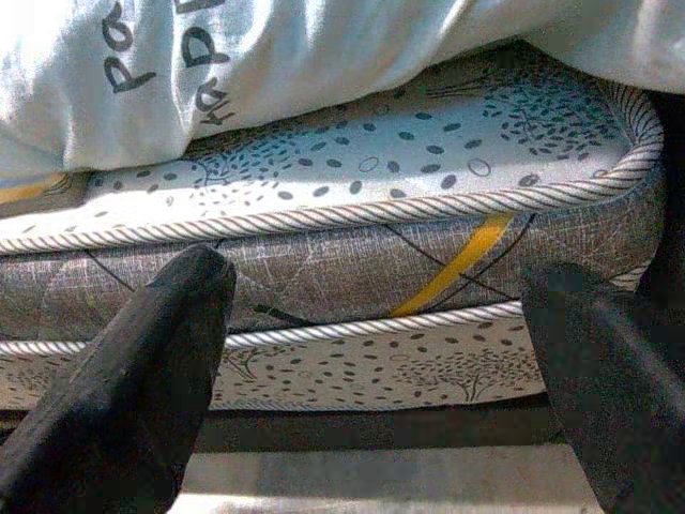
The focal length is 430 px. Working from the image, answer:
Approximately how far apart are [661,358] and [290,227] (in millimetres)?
160

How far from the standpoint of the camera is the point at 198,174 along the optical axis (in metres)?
0.240

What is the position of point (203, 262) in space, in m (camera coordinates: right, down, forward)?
(-0.029, 0.002, 0.088)

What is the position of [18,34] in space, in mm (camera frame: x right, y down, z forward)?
(-139, -92, 184)

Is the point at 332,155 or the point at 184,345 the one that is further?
the point at 332,155

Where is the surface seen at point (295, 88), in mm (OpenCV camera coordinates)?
(-21, -70, 184)

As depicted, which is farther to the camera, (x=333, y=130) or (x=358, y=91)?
(x=333, y=130)

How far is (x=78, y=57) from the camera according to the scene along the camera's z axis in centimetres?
18.4

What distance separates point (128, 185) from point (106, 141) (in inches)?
1.26

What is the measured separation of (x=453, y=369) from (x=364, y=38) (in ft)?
0.662

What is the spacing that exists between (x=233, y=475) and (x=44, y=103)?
19.62 inches

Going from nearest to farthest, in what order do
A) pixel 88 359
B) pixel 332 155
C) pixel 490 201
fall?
pixel 88 359 → pixel 490 201 → pixel 332 155

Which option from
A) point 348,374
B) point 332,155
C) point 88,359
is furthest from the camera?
point 348,374

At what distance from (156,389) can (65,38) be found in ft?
0.598

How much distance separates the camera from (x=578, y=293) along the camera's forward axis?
7.8 centimetres

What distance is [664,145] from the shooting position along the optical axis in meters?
0.176

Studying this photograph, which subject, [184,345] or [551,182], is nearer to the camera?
[184,345]

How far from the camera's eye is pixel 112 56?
0.594 ft

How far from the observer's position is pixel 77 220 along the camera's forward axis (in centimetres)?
23.9

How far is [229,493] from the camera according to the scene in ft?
1.775

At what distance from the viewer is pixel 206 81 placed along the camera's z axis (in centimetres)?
18.1

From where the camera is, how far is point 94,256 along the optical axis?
228 millimetres

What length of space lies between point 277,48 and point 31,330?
22.8 centimetres
